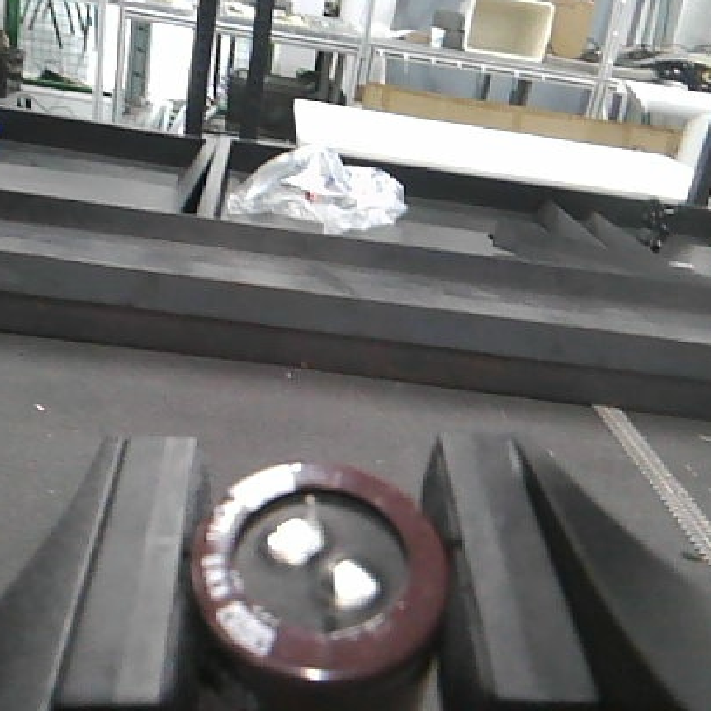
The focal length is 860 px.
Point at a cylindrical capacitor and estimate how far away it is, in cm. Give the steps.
Pixel: (318, 563)
Edges: (194, 587), (446, 587)
Size in pixels = 446 - 194 = 252 px
Physical size: about 2.5 cm
Distance = focal length * physical size / size in pixels = 860 * 2.5 / 252 = 8.5 cm
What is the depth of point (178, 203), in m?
1.275
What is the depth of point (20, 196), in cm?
97.9
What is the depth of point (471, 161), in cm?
191.5
